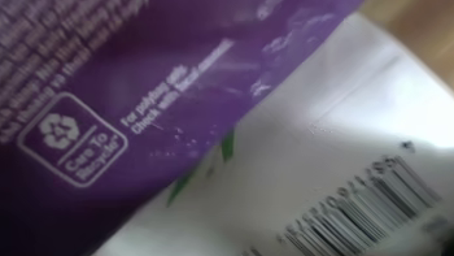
Q: Before approaching the purple pack, how far must I move horizontally and vertically to be lined up? Give it in centimetres. No need to be exact. Reply in plain English.
A: Aiming the tool tip at the purple pack without moving forward requires 2 cm left and 6 cm up.
